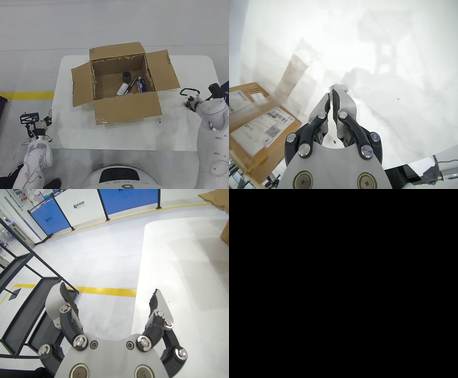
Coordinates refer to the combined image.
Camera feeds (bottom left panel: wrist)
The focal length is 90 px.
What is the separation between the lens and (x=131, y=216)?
215.6cm

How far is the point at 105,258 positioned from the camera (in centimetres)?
145.9

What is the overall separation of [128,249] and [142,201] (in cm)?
171.9

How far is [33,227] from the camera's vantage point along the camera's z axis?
3067mm

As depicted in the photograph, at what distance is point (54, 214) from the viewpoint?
2745 millimetres

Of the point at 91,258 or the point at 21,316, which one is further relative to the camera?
the point at 91,258

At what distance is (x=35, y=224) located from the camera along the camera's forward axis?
3106mm

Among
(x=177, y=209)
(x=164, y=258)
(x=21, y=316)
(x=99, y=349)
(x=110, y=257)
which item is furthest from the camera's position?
(x=177, y=209)

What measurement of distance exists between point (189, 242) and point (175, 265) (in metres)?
0.112

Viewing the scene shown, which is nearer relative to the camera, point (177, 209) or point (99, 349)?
point (99, 349)

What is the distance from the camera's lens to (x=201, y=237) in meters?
0.236

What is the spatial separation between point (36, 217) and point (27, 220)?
0.332 metres

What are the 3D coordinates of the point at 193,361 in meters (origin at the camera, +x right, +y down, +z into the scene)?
(0.127, 0.117, 0.115)

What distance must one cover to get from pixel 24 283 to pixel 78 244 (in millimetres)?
1545

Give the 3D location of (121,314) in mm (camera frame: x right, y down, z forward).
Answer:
(102, 294, 875)

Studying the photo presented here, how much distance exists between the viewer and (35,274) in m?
1.941

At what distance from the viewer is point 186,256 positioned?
0.215 meters

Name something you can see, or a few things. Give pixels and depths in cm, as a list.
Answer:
- white barrier panel (79, 205): 240.6 cm
- blue barrier panel (49, 219): 291.5 cm
